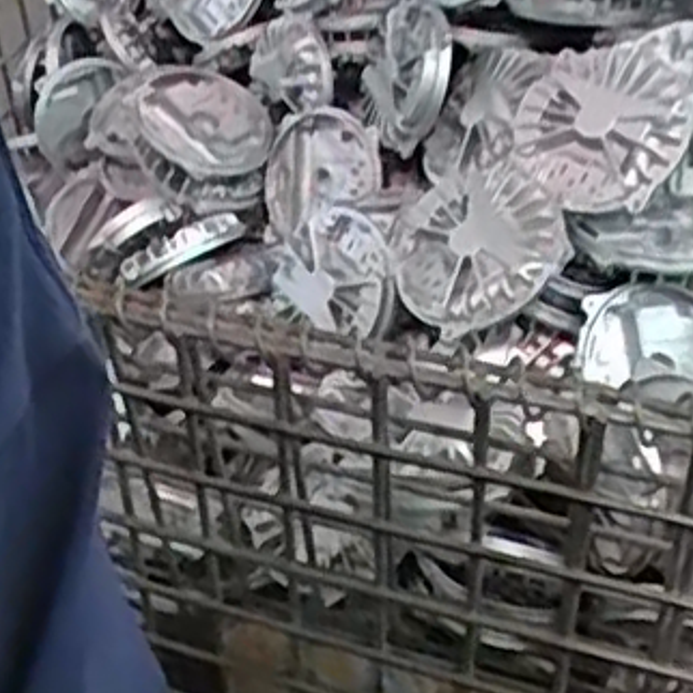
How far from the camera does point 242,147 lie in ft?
3.24

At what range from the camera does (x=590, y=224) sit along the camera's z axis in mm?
746

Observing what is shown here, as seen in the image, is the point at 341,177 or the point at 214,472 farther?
the point at 341,177

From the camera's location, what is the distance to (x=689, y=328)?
2.395 feet

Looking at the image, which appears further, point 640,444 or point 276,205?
point 276,205

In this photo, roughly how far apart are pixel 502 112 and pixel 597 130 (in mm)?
89

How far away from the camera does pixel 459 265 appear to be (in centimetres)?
75.0

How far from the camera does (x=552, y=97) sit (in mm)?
797

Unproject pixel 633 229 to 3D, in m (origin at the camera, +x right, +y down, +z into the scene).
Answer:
(0.182, -0.074, 0.760)

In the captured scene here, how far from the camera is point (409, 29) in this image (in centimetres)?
93.9

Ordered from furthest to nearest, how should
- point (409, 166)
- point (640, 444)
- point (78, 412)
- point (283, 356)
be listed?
point (409, 166)
point (640, 444)
point (283, 356)
point (78, 412)

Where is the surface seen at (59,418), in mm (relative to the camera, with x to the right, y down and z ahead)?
(-71, 18, 294)

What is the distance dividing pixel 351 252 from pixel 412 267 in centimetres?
6.2

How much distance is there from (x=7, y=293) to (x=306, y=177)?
705mm

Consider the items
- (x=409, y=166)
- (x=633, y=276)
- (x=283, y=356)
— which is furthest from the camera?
(x=409, y=166)

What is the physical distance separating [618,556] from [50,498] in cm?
41.8

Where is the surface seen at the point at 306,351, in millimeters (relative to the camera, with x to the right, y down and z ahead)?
(-19, 3, 566)

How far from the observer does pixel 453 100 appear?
2.942 feet

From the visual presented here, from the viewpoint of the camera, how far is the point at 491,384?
0.53 meters

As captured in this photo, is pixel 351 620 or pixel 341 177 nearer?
pixel 351 620

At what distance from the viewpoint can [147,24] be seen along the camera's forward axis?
127.2 centimetres

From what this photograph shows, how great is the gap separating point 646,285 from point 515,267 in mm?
79

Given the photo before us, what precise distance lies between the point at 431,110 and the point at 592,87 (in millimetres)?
159
